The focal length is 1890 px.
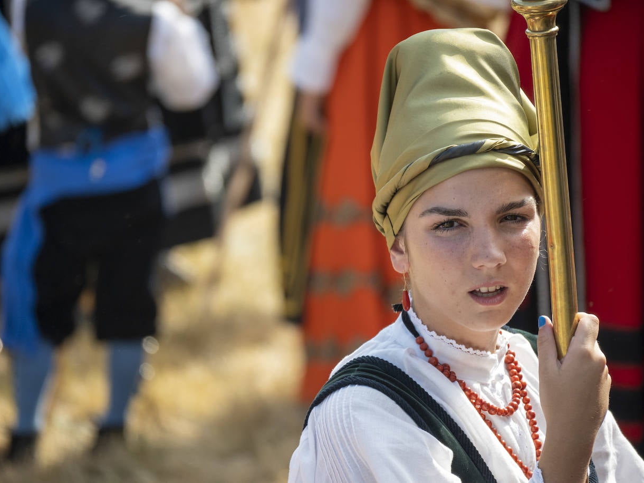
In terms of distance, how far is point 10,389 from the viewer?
7.86m

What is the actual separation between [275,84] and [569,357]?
43.1ft

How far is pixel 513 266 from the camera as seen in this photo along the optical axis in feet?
8.89

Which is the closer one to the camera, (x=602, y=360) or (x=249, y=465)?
(x=602, y=360)

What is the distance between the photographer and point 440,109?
8.83 ft

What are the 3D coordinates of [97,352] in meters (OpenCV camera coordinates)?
(-1.02, 0.51, 8.63)

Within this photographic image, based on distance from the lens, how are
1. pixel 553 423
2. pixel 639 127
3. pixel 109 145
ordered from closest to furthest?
pixel 553 423, pixel 639 127, pixel 109 145

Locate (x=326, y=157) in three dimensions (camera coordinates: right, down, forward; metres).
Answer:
(0.02, -0.32, 7.28)

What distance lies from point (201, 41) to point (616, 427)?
4493mm

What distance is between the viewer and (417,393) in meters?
2.74

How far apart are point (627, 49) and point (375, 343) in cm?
184

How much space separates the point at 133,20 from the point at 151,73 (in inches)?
14.8

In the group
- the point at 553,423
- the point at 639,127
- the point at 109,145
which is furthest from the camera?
the point at 109,145

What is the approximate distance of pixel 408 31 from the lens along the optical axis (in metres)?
6.71

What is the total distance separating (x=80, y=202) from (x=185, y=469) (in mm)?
1020

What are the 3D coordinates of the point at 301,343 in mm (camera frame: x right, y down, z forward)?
(-95, 469, 8734)

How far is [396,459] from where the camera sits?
2.54 m

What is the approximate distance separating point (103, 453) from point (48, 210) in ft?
2.98

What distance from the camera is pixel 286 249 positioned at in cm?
792

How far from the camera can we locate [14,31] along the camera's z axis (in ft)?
23.1

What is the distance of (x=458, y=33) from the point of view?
2820 mm

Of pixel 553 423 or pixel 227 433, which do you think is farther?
pixel 227 433
